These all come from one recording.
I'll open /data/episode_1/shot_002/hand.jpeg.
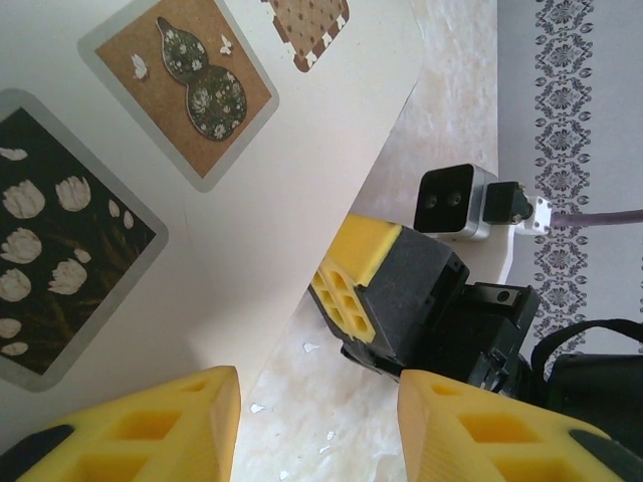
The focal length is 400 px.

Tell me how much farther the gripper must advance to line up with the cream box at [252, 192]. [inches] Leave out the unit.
1.3

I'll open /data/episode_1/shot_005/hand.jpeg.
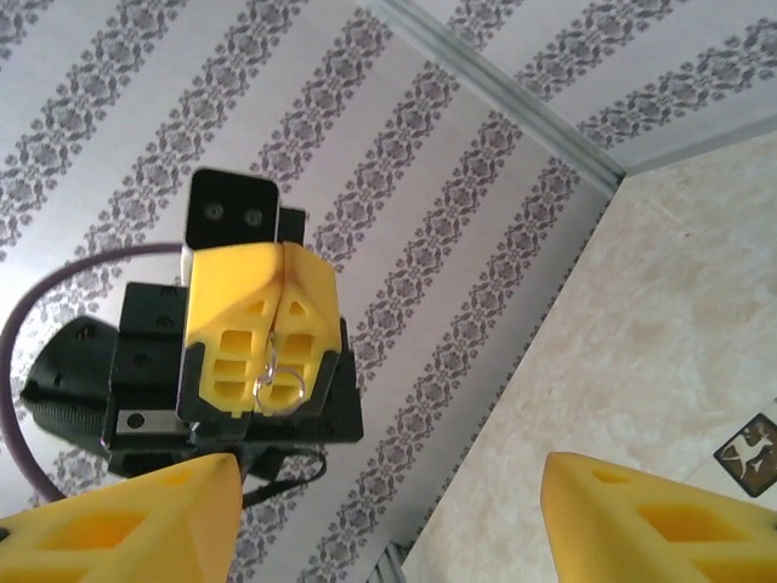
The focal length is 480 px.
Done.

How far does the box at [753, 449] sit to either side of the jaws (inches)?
8.5 to the right

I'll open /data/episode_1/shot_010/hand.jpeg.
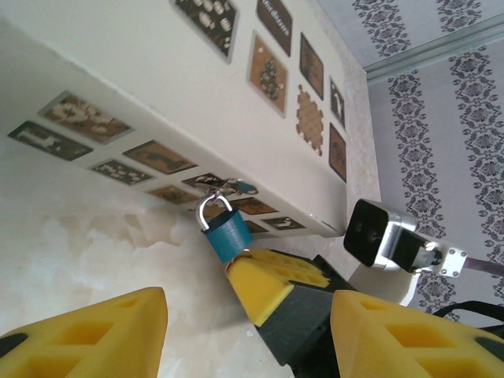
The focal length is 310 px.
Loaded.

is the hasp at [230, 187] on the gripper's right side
no

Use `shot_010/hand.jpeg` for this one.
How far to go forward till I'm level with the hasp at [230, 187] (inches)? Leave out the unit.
3.3

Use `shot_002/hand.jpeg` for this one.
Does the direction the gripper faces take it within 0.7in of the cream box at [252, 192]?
no

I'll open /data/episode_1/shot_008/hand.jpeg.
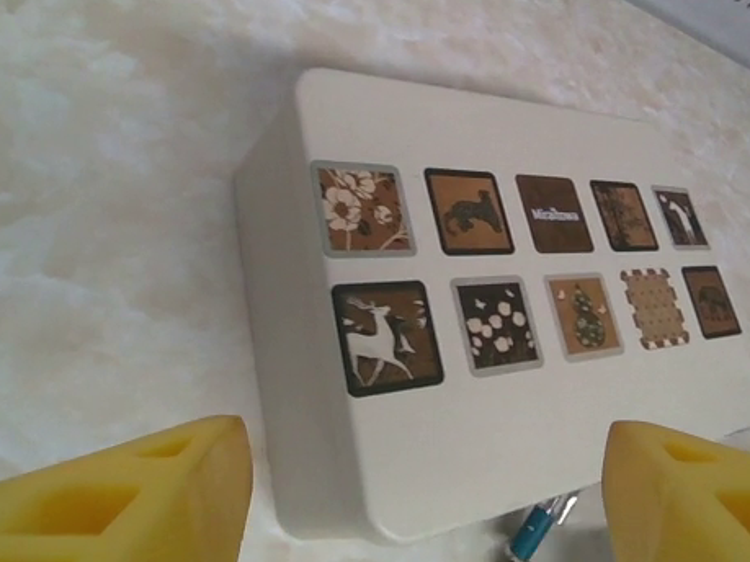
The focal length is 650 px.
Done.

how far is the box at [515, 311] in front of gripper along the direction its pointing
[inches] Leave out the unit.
6.0

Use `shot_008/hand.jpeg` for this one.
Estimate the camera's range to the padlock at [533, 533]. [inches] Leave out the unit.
11.8

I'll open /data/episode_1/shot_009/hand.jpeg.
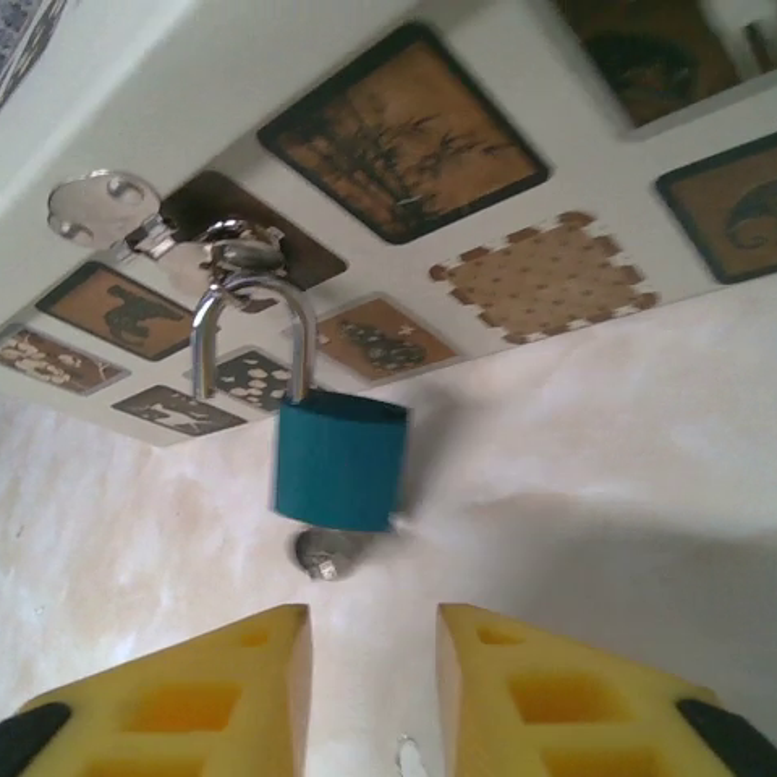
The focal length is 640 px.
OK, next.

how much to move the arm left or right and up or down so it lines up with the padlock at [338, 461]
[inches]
0.2 to the left, then 0.4 up

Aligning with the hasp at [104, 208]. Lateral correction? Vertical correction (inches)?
1.6 to the left, then 2.2 up

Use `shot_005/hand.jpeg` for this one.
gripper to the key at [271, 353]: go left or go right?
left

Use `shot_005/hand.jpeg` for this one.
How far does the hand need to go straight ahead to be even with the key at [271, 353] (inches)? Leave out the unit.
2.5

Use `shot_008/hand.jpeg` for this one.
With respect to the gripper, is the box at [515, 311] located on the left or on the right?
right

